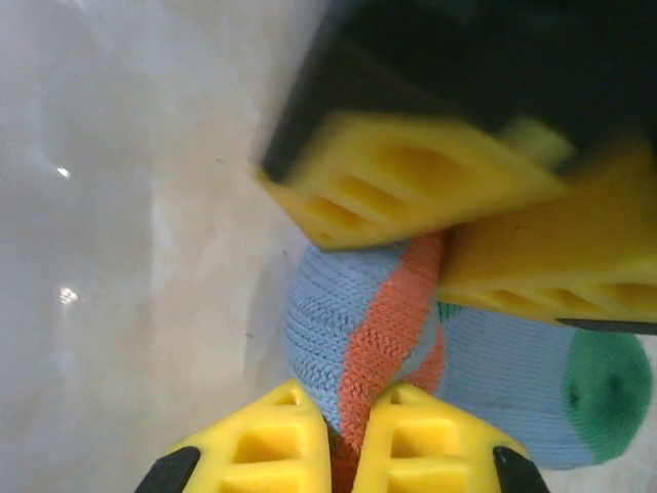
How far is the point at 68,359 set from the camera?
0.243 ft

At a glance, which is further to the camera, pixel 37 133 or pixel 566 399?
pixel 566 399

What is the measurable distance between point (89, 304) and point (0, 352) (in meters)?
0.015

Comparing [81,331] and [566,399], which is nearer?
[81,331]

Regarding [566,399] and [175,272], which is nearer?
[175,272]

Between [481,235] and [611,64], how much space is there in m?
0.046

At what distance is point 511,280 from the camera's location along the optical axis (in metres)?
0.060

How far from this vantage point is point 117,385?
0.079 m

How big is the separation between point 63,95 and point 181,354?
0.181 feet

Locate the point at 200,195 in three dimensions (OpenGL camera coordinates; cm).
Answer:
(-2.8, 1.2, -8.8)

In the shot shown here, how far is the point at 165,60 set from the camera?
82mm

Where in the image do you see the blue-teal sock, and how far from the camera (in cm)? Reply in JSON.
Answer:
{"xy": [329, 329], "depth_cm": 7.8}

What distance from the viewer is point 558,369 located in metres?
0.162

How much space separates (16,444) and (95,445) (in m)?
0.013

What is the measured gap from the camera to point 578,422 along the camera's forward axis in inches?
6.53

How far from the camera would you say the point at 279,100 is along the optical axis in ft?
0.323

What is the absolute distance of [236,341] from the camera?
3.72 inches

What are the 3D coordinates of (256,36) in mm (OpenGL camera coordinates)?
(-17, 50, -94)
